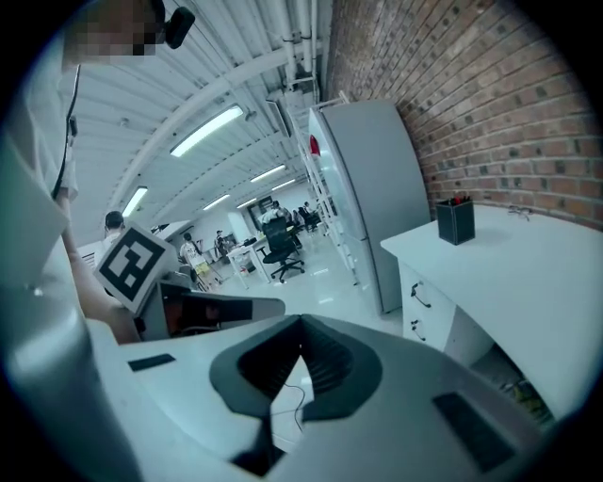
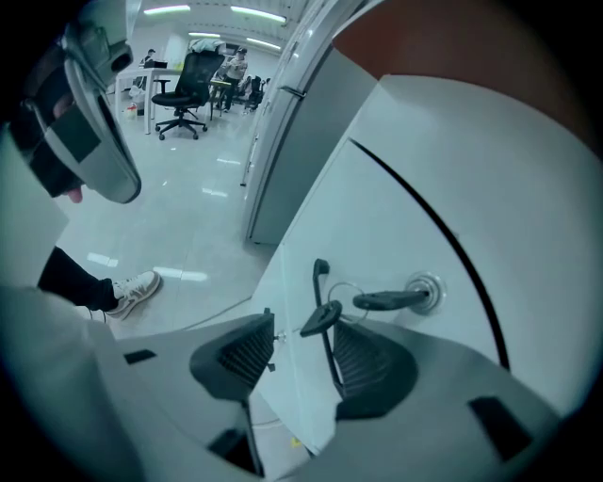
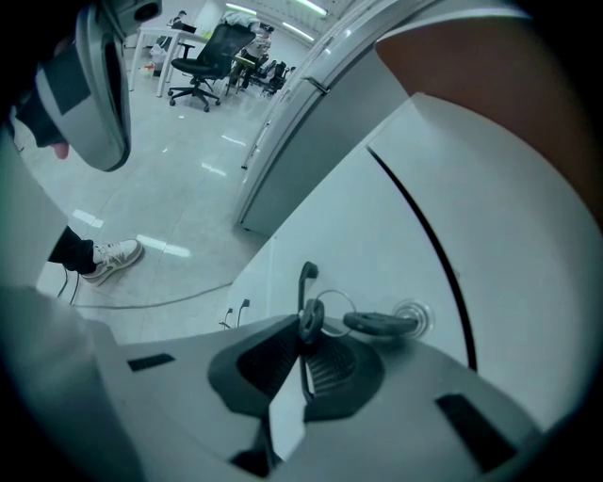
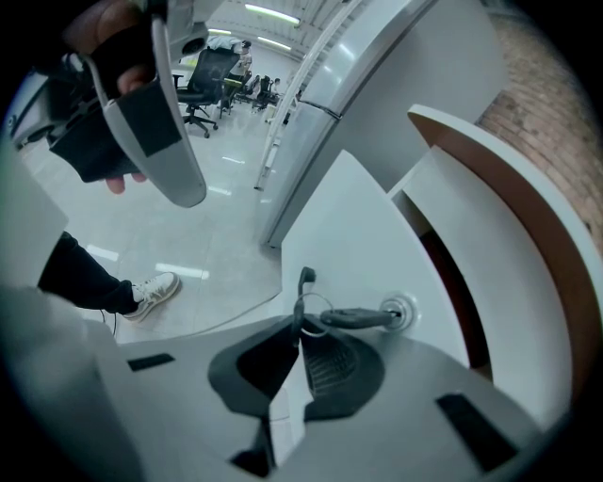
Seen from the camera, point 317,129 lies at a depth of 0.33 m.
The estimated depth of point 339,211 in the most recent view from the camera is 0.13 m.
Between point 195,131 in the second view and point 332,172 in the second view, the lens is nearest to point 332,172 in the second view.
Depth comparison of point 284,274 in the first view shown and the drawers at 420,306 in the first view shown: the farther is point 284,274 in the first view shown.
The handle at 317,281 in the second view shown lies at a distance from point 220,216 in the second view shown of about 0.84 m.
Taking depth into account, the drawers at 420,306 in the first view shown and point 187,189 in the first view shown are 4.88 m apart.
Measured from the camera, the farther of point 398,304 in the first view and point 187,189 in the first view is point 187,189 in the first view.
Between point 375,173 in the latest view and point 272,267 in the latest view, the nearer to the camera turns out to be point 375,173 in the latest view.
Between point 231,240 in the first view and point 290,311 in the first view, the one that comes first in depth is point 290,311 in the first view.
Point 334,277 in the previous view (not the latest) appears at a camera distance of 0.11 m.
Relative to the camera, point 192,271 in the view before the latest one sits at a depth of 0.50 m.
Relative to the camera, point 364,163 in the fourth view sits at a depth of 0.44 m.
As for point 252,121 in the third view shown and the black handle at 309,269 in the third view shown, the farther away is point 252,121 in the third view shown.
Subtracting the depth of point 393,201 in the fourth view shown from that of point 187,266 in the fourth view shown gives 0.35 m.
